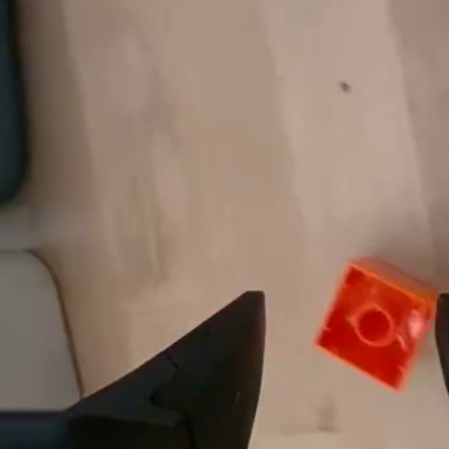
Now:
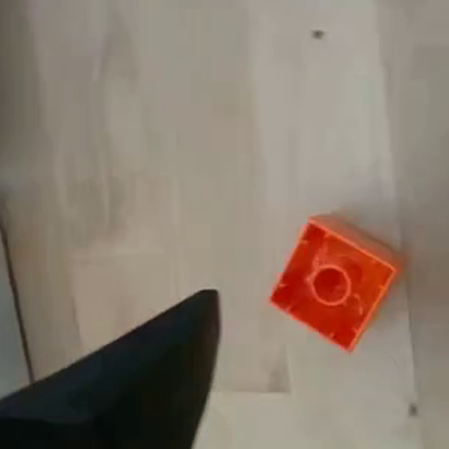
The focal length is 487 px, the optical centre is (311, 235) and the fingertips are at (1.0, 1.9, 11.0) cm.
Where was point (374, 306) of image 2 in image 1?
[418, 343]
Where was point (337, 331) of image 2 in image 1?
[384, 371]
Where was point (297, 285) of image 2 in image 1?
[341, 328]
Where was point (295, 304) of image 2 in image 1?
[341, 347]
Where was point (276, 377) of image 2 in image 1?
[325, 417]
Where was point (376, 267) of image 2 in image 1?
[416, 305]
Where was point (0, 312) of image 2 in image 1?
[59, 365]
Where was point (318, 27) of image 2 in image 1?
[343, 79]
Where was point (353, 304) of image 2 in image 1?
[397, 343]
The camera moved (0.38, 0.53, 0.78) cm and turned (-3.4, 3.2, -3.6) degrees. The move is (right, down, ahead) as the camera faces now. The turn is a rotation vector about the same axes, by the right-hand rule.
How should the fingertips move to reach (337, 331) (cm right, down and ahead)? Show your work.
In image 1: (384, 371)
Lens distortion: small
Corrected for the turn = (384, 371) rotated by (3.4, -3.2, 3.6) degrees = (348, 343)
Parallax in y = 343 − 331 = 12 px
Pixels from centre = 343 − 235 = 108 px
Depth = (focal length × move down − pixels from centre × move ahead) ÷ parallax = (487 × 0.53 − 108 × 0.78) ÷ 12 = (258.11 − 84.24) ÷ 12 = 173.87 ÷ 12 = 14.5 cm
Right of the camera = (x − centre x) × depth ÷ focal length = (337 − 311) × 14.5 ÷ 487 = 0.8 cm
Down from the camera = (y − centre y) × depth ÷ focal length = (331 − 235) × 14.5 ÷ 487 = 2.9 cm
From the fingertips = (right, down, depth) − fingertips = (0.8, 2.9, 14.5) − (1.0, 1.9, 11.0) = (-0.2, 1.0, 3.5) cm
Between the fingers? no
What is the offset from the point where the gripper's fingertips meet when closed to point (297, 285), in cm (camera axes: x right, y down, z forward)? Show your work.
In image 1: (341, 328)
Lens distortion: small
Corrected for the turn = (341, 328) rotated by (3.4, -3.2, 3.6) degrees = (309, 299)
Parallax in y = 299 − 285 = 14 px
Pixels from centre = 299 − 235 = 64 px
Depth = (focal length × move down − pixels from centre × move ahead) ÷ parallax = (487 × 0.53 − 64 × 0.78) ÷ 14 = (258.11 − 49.92) ÷ 14 = 208.19 ÷ 14 = 14.9 cm
Right of the camera = (x − centre x) × depth ÷ focal length = (297 − 311) × 14.9 ÷ 487 = -0.4 cm
Down from the camera = (y − centre y) × depth ÷ focal length = (285 − 235) × 14.9 ÷ 487 = 1.5 cm
From the fingertips = (right, down, depth) − fingertips = (-0.4, 1.5, 14.9) − (1.0, 1.9, 11.0) = (-1.4, -0.4, 3.9) cm
Between the fingers? no
